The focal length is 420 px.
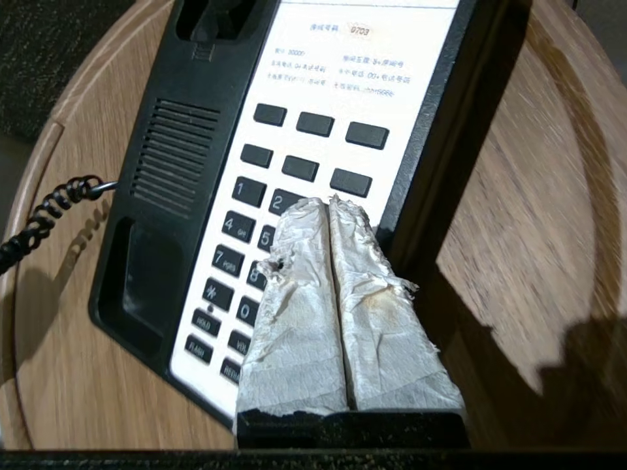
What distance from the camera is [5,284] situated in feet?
1.005

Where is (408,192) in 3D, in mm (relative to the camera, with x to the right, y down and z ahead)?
(31, -14, 141)

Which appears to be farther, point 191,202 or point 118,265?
point 118,265

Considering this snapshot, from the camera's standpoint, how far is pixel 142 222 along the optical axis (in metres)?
0.203

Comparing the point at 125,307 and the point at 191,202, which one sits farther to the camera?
the point at 125,307

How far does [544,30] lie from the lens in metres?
0.170

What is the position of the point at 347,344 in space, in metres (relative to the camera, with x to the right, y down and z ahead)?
(0.006, 0.021, 0.081)

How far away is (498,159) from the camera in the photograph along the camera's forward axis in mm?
172

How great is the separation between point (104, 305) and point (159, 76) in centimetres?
12.1

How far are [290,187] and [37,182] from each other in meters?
0.266

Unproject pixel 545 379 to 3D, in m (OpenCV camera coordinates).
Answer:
(0.082, 0.051, 0.152)

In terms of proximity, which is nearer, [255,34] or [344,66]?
[344,66]

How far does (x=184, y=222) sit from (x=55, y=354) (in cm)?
16.6

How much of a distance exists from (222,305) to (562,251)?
13.2 cm

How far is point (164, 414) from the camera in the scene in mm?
222

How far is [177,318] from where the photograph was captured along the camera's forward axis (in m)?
0.188

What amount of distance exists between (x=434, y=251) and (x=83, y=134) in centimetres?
26.8

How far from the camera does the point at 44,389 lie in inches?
10.66

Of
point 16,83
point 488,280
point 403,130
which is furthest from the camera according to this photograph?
point 16,83

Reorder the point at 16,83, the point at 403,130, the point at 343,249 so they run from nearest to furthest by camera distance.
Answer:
1. the point at 343,249
2. the point at 403,130
3. the point at 16,83

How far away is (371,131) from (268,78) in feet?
0.178

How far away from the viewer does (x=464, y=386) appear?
16.3cm

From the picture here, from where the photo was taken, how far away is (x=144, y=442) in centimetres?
22.4
